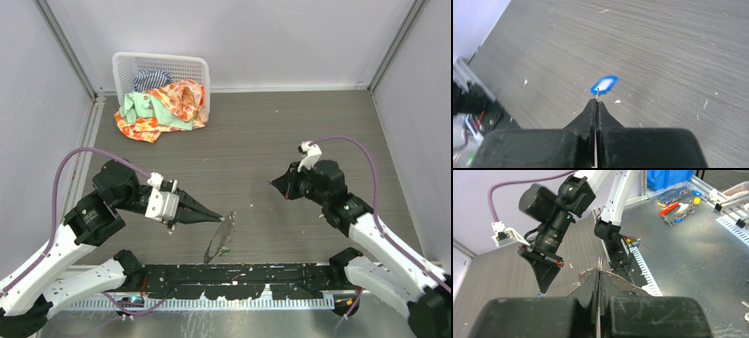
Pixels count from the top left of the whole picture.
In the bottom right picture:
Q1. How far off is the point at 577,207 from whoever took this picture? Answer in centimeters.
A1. ~34.6 cm

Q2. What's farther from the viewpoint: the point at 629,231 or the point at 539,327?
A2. The point at 629,231

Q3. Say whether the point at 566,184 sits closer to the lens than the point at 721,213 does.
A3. Yes

